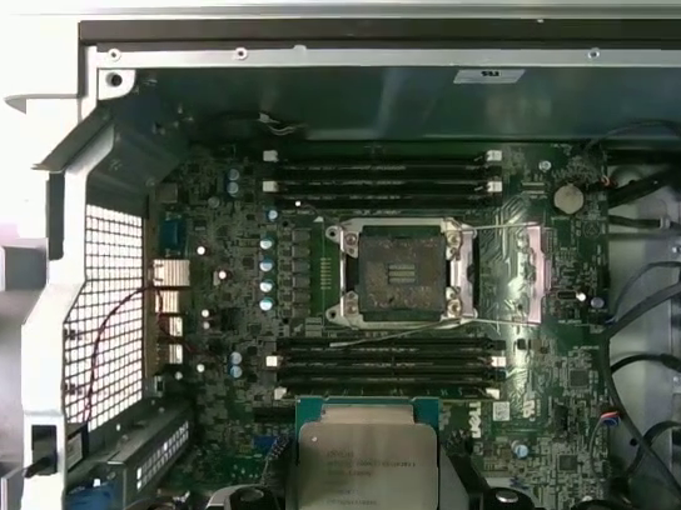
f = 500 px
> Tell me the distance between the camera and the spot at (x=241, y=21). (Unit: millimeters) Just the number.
192
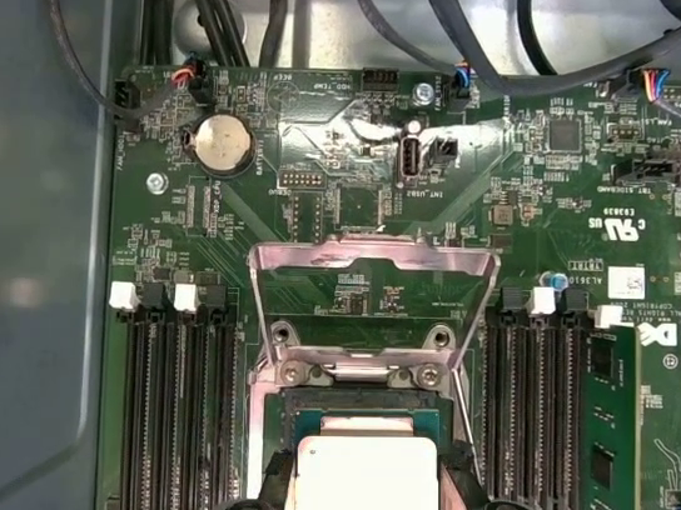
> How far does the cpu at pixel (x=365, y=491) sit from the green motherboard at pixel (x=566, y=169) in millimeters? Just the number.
131
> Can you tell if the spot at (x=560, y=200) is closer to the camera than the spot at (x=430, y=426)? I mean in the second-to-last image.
No
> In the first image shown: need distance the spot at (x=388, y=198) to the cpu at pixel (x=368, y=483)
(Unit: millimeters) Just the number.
221
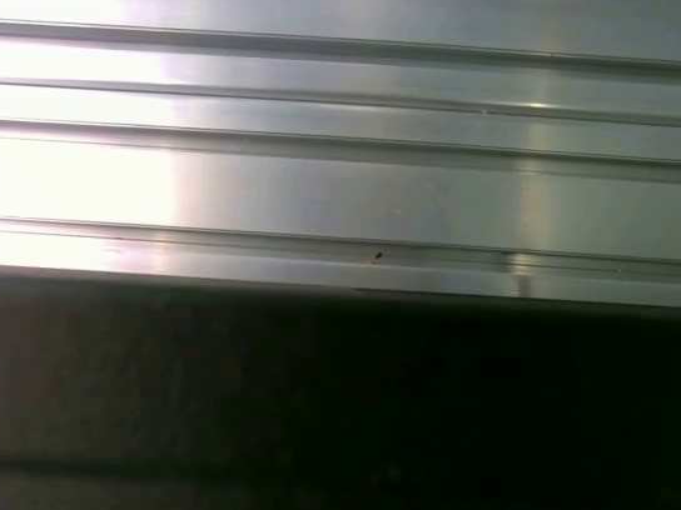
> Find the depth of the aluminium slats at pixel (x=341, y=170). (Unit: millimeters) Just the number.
200
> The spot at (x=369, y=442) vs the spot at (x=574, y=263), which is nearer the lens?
spot at (x=369, y=442)
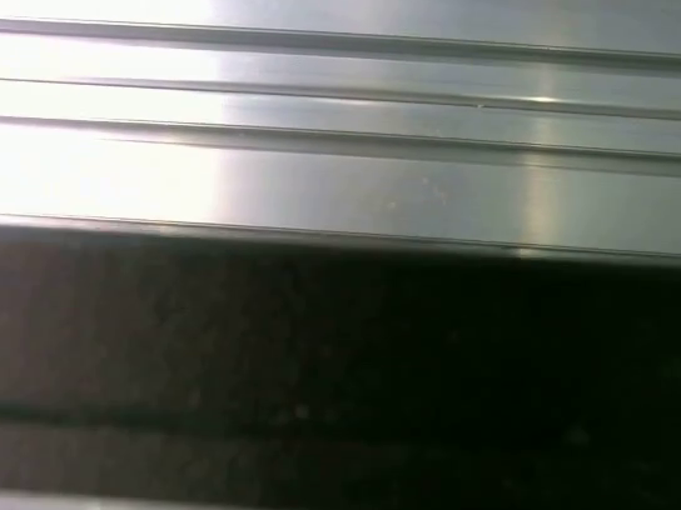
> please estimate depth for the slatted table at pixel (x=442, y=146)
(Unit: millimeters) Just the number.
196
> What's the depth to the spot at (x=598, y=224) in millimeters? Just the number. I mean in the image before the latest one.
198
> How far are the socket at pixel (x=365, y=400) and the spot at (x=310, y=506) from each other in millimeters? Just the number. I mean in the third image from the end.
37
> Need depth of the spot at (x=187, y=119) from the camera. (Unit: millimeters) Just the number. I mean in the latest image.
197
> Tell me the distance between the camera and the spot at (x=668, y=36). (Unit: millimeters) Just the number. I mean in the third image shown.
190
